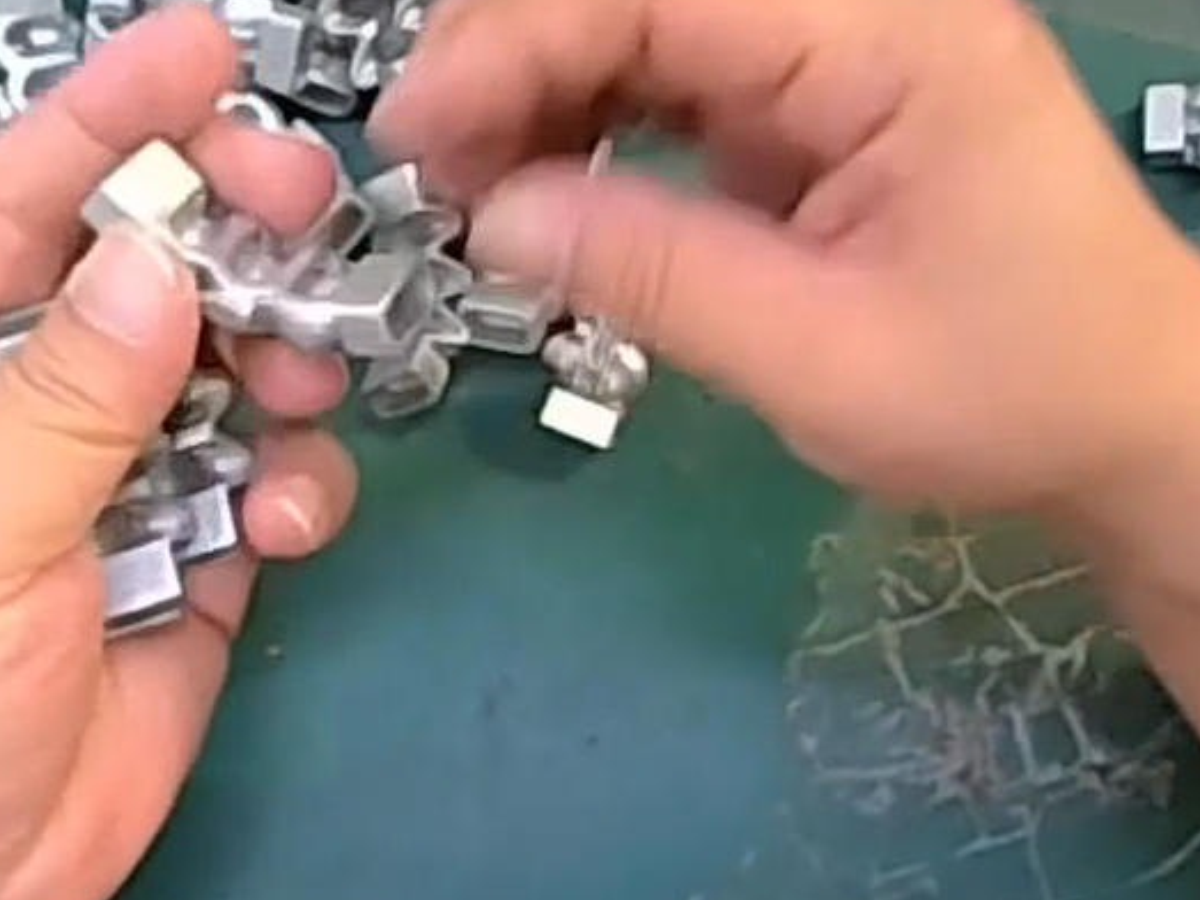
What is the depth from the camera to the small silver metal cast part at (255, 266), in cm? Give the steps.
Edges: (84, 208), (429, 308)
Real span across the view ~ 4.9 cm
Apparent span = sqrt((429 - 84)**2 + (308 - 208)**2) = 359 px
Focal length ~ 1770 px
Depth = focal length * real span / apparent span = 1770 * 4.9 / 359 = 24.2 cm
